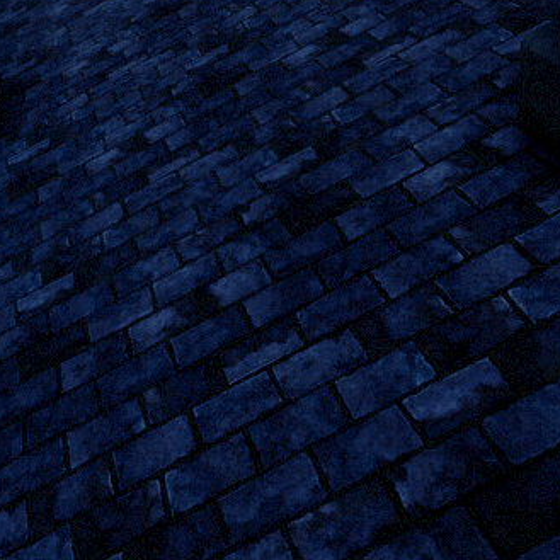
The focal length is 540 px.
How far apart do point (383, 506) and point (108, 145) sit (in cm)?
283

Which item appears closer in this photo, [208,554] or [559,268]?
[208,554]

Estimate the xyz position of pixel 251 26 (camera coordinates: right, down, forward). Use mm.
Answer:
(-228, -1942, 3984)

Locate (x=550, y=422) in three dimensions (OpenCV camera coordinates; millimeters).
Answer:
(871, 452, 1898)

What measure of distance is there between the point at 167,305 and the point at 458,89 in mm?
1919

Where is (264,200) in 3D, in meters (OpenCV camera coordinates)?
(-0.09, -0.44, 2.86)

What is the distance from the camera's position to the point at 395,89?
3.08 metres

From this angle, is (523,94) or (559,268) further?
(523,94)

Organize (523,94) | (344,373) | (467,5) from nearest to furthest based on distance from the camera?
1. (344,373)
2. (523,94)
3. (467,5)

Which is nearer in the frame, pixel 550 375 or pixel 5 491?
pixel 550 375

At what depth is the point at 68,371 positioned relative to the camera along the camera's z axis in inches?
101

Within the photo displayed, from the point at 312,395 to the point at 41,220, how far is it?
7.08 ft

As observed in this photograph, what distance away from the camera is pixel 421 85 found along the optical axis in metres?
3.04

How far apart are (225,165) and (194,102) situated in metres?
0.77

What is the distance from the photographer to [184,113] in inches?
140

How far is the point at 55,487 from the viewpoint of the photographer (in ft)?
7.36

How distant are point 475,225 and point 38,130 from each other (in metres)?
3.28

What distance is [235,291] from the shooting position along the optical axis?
2.56 m

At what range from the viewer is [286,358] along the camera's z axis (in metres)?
2.29

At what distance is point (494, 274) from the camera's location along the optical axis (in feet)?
7.40

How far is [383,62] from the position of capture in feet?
10.7

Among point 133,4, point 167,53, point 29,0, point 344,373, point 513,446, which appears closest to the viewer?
point 513,446

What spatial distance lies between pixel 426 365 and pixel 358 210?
0.85 meters
